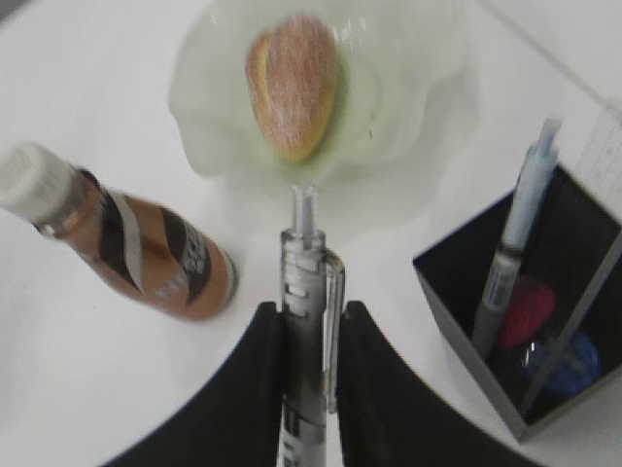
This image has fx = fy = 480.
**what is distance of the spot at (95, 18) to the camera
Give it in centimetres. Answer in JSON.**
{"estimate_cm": 55.5}

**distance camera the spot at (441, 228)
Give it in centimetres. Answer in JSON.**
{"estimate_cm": 31.8}

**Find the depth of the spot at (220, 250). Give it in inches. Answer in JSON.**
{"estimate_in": 13.5}

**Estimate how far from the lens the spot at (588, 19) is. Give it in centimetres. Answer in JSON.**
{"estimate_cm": 33.9}

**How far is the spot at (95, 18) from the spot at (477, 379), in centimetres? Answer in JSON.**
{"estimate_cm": 54.9}

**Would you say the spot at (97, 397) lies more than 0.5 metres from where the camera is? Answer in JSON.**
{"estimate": false}

